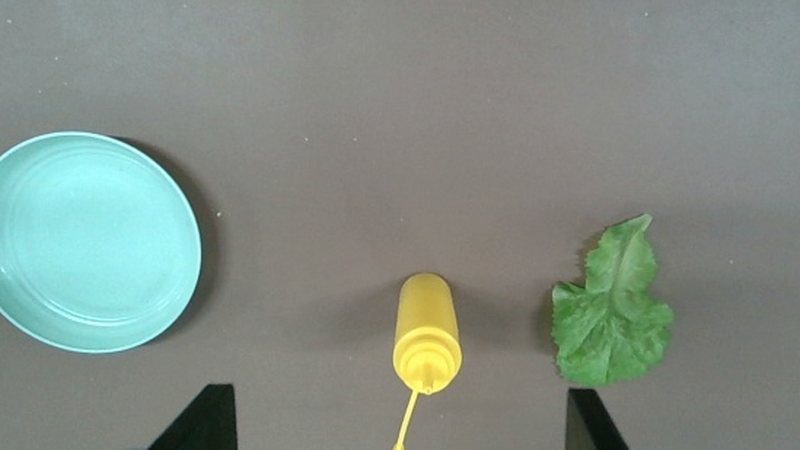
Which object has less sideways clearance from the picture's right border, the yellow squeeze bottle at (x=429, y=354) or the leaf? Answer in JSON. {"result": "the leaf"}
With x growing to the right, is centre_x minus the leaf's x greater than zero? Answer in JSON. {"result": "no"}
